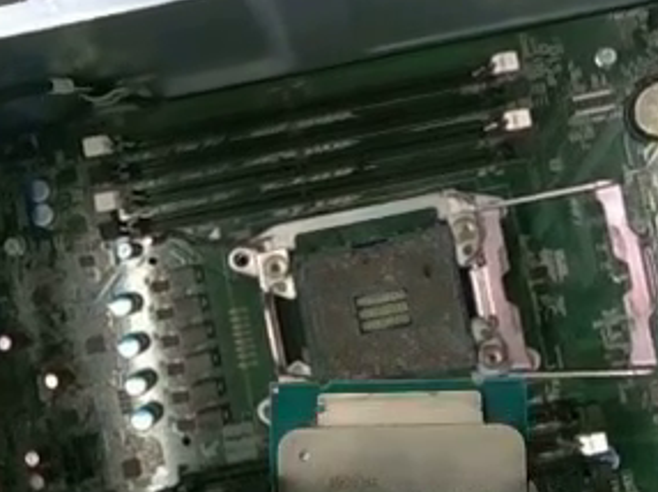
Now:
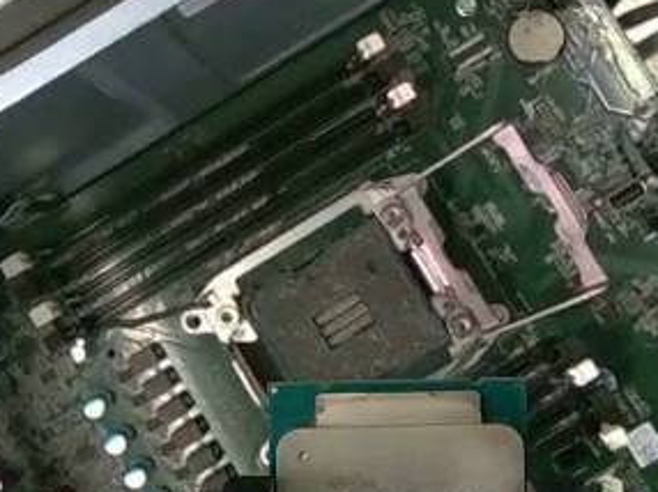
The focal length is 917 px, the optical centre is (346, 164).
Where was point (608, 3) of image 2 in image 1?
out of view
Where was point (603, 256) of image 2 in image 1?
[655, 341]
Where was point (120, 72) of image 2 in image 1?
[281, 4]
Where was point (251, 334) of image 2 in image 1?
[291, 291]
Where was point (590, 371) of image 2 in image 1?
[599, 444]
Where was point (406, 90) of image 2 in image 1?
[523, 117]
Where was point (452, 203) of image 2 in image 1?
[523, 238]
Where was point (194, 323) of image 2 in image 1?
[241, 261]
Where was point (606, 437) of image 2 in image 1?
out of view
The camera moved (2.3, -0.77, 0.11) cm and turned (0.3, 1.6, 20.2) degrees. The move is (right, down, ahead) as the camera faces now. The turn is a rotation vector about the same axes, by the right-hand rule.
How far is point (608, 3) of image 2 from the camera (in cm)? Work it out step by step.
Same point in image 1: out of view, so can't triangulate
Depth ≈ 34.5 cm
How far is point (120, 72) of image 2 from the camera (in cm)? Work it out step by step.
Same point in image 1: (281, 4)
Lens distortion: small
Without the rotation = (281, 4) rotated by (-0.3, -1.6, -20.2) degrees = (205, 45)
Parallax in x = 205 − 120 = 85 px
Pixels from centre = 205 − 346 = -141 px
Depth = (focal length × move right − pixels from centre × move ahead) / parallax = (917 × 2.3 − (-141) × 0.11) / 85 = (2109.1 − (-15.51)) / 85 = 2124.61 / 85 = 25.0 cm
